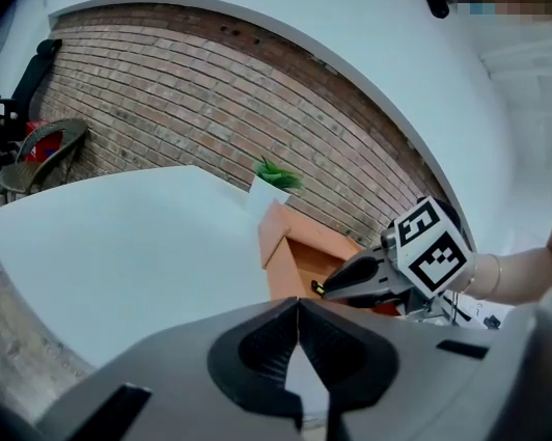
I need to know which of the spot at pixel [186, 142] and the spot at pixel [215, 307] is farther from the camera.
Answer: spot at pixel [186, 142]
From this vantage point, how far off is the spot at pixel [216, 115], in centimeters? Just the number.
Answer: 62.9
Please report the distance between the lens and the spot at pixel [263, 292]. Measure in centimeters. Just the number.
Answer: 19.4
Work out how far the spot at pixel [173, 313] is from the camera's viewpoint. Measure in centimeters. Just the number.
Answer: 11.4
Who's closer to the camera, the spot at pixel [315, 285] or the spot at pixel [422, 125]?
Answer: spot at pixel [315, 285]
distance the spot at pixel [215, 307] and the spot at pixel [315, 285]
Measure in centimeters. Just the number.
Answer: 14.8
